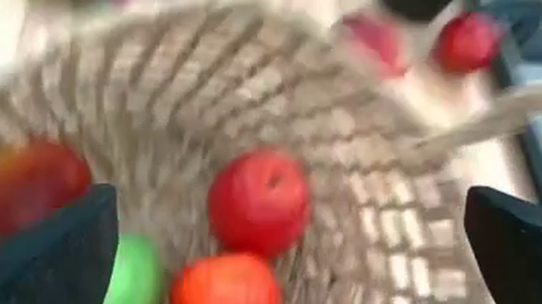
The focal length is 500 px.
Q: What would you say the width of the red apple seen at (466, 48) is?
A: 0.065 metres
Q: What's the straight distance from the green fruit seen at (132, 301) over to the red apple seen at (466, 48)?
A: 0.426 metres
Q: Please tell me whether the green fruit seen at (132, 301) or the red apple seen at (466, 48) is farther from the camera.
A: the red apple
